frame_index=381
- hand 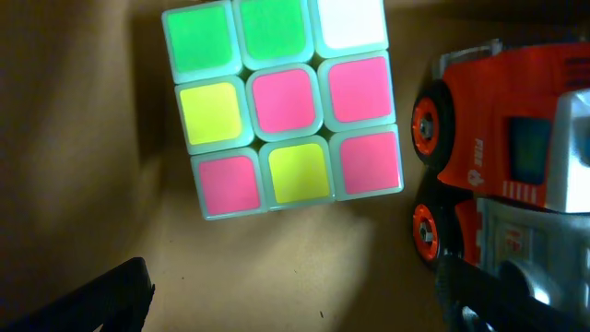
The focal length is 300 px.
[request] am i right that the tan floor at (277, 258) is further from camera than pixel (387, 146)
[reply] Yes.
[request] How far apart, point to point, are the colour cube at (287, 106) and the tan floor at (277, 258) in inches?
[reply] 3.5
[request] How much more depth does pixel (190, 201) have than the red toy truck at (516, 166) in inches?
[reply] 2.0
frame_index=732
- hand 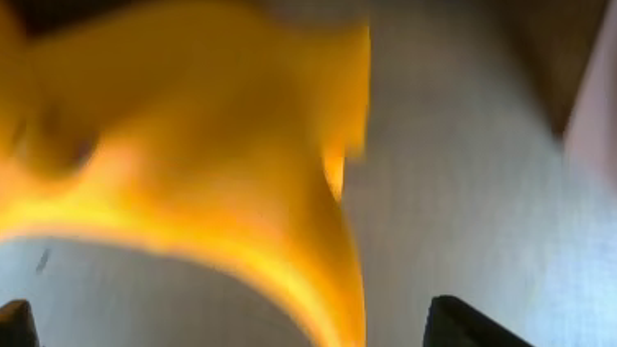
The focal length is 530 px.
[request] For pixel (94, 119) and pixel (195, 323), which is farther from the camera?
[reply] pixel (195, 323)
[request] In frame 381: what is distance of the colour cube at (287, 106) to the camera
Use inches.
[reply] 3.3
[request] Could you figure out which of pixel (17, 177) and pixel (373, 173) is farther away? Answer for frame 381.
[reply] pixel (17, 177)
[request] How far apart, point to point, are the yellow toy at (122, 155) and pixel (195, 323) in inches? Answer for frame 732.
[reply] 4.2
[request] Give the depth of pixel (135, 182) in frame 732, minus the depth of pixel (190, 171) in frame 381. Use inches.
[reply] -1.7
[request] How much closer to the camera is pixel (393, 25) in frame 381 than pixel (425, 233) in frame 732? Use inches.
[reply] 1.6
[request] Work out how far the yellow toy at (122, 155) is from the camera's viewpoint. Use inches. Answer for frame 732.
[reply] 3.9
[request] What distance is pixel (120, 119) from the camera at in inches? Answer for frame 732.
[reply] 4.0
